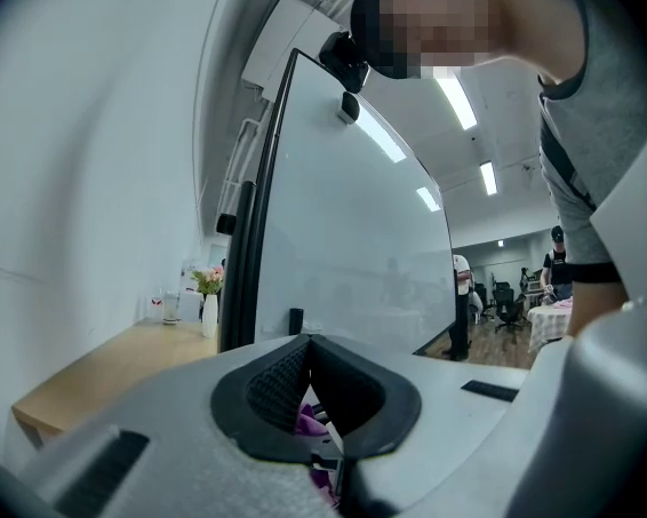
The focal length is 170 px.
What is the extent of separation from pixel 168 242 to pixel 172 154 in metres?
0.833

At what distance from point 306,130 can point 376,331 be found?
1.475 feet

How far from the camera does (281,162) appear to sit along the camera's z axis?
253 millimetres

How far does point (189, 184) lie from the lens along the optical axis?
56.40 inches

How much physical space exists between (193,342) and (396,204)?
1126mm

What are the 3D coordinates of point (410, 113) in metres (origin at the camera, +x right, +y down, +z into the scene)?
(1.329, -2.084, 1.910)

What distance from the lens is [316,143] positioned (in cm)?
31.1

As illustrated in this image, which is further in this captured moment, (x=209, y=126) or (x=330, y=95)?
(x=209, y=126)

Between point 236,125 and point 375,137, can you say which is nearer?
point 375,137

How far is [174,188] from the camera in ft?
3.377

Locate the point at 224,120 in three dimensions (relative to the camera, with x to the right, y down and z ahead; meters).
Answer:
(-1.360, -1.948, 1.760)

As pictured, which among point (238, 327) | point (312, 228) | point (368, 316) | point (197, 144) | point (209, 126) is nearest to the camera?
point (238, 327)

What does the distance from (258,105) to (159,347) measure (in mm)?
2412

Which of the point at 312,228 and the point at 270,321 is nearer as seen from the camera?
the point at 270,321

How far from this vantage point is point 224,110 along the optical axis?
1.588 metres

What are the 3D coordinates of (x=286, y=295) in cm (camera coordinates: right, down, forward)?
(-5.1, 5.2, 23.5)

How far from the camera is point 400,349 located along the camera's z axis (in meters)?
0.425

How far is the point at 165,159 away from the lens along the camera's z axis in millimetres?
692

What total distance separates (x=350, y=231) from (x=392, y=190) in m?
0.282

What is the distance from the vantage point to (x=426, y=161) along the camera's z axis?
2.875 m

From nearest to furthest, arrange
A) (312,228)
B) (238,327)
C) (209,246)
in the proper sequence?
(238,327)
(312,228)
(209,246)

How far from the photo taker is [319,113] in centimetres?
33.4

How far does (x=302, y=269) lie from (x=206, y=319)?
90.8 cm
